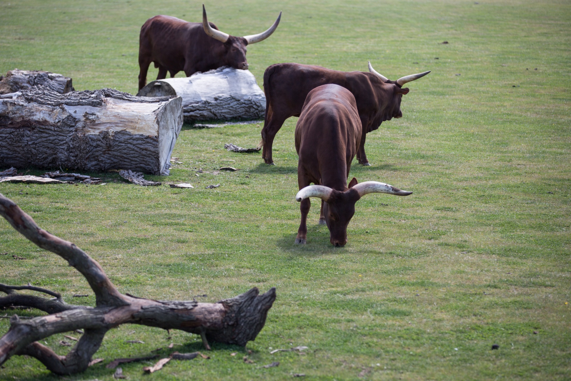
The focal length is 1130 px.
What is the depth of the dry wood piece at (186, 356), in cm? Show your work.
Edge pixels: (170, 355), (198, 355)
Actual size ≈ 20.5 cm
Size in the image = 198 - 170 = 28 px
Distance = focal length × actual size / size in the image = 1130 × 20.5 / 28 = 827.3 cm
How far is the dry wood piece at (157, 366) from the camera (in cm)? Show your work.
Edge pixels: (143, 371), (171, 357)
Actual size ≈ 22.0 cm
Size in the image = √((171 - 143)² + (371 - 357)²) = 31 px
Distance = focal length × actual size / size in the image = 1130 × 22.0 / 31 = 801.9 cm
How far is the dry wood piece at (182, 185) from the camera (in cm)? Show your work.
Edge pixels: (169, 185), (192, 185)
Actual size ≈ 36.9 cm
Size in the image = 192 - 169 = 23 px
Distance = focal length × actual size / size in the image = 1130 × 36.9 / 23 = 1812.9 cm
